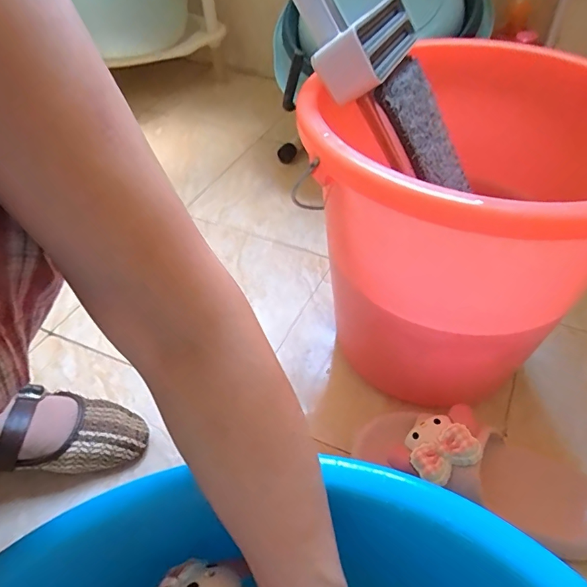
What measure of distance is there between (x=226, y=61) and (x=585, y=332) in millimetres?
1080

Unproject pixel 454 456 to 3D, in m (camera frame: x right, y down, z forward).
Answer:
(0.141, 0.143, 0.355)

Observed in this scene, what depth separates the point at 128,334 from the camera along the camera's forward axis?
0.221 metres

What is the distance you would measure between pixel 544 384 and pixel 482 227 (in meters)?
0.373

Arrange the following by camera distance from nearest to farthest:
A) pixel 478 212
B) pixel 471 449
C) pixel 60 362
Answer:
1. pixel 478 212
2. pixel 471 449
3. pixel 60 362

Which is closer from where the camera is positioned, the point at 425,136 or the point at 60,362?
the point at 425,136

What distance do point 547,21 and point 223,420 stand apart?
89.7cm

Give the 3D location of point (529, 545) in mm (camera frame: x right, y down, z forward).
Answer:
(146, 156, 240)

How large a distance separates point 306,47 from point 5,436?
695mm

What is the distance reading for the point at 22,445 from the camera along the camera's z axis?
43.8 centimetres

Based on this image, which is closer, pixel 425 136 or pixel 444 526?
pixel 444 526

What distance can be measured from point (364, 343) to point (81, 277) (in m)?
0.339

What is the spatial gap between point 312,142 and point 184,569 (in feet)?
1.055

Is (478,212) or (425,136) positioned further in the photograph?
(425,136)

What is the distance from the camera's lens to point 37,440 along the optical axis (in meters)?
0.445

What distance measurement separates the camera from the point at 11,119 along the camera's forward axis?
15.4cm

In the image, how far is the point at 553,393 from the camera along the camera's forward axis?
51.9 cm

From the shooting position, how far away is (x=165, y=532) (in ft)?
0.960

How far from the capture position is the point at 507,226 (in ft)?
0.858

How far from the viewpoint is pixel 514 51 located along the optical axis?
0.446 metres

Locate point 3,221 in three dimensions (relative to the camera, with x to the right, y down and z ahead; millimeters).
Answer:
(-113, -27, 182)

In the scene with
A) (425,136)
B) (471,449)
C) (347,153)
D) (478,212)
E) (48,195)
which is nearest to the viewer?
(48,195)

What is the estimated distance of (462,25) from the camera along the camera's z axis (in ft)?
2.468
